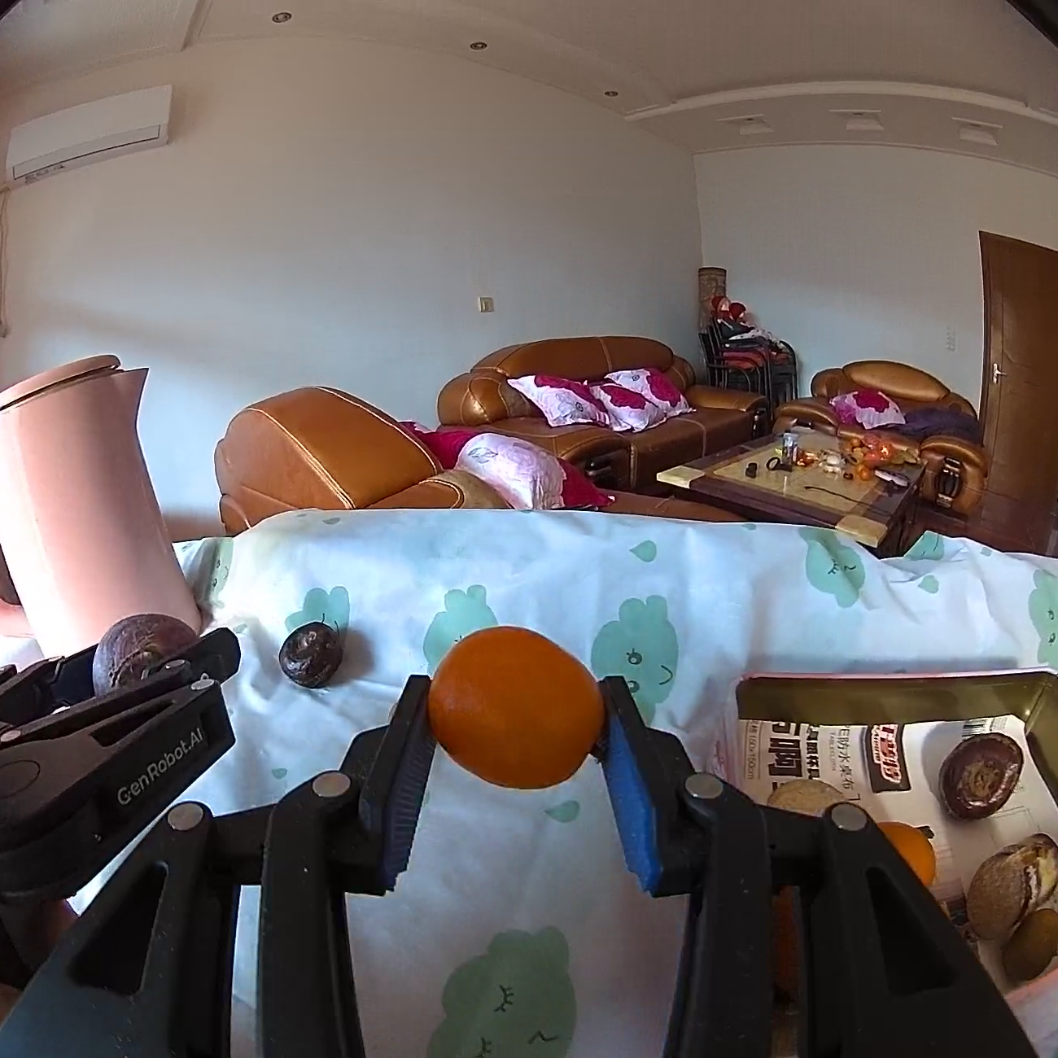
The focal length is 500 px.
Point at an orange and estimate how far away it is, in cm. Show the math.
Location: (517, 710)
Endpoints: (440, 662), (587, 754)
Apparent size = √((587 − 440)² + (754 − 662)²) = 173 px
Physical size ≈ 3.7 cm
Depth = focal length × physical size ÷ apparent size = 500 × 3.7 ÷ 173 = 10.7 cm
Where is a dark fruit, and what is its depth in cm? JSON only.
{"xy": [313, 648], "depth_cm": 26.3}
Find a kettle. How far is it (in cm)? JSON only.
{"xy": [92, 468], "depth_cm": 22.3}
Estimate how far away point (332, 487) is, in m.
1.055
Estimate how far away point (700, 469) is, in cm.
164.9
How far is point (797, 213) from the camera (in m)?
2.968
